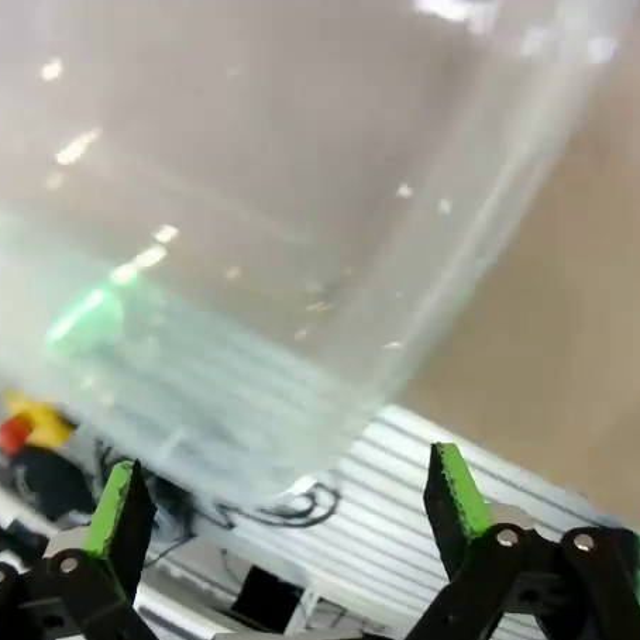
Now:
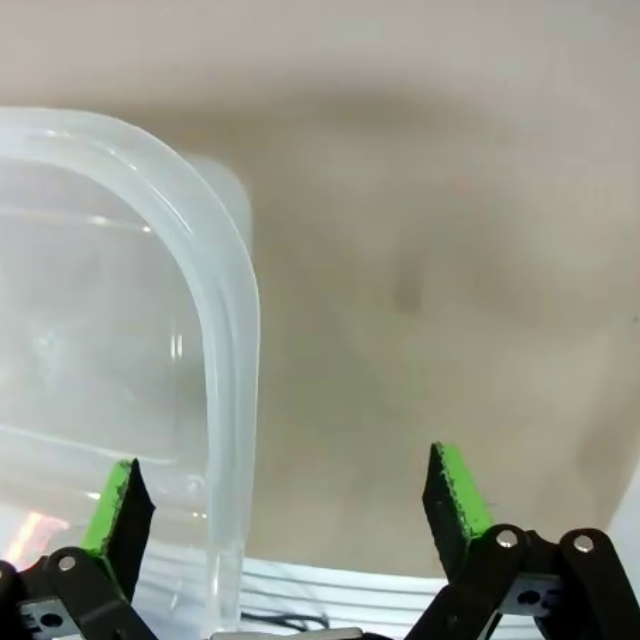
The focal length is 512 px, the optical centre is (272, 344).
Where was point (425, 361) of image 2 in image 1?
[607, 213]
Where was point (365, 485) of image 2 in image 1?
[501, 322]
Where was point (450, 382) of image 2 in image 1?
[620, 244]
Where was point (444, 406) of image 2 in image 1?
[606, 266]
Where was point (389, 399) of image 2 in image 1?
[562, 238]
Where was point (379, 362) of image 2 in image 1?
[568, 197]
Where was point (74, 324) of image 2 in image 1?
[273, 59]
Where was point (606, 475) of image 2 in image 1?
out of view
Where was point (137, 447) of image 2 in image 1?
[285, 208]
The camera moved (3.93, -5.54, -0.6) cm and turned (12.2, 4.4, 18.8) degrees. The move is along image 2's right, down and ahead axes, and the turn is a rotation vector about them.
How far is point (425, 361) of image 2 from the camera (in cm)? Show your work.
Same point in image 1: (607, 213)
Lens distortion: too large to triangulate
Depth by eye ≈ 18.3 cm
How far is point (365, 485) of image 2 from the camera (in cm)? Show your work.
Same point in image 1: (501, 322)
Lens distortion: too large to triangulate
Depth by eye ≈ 21.4 cm
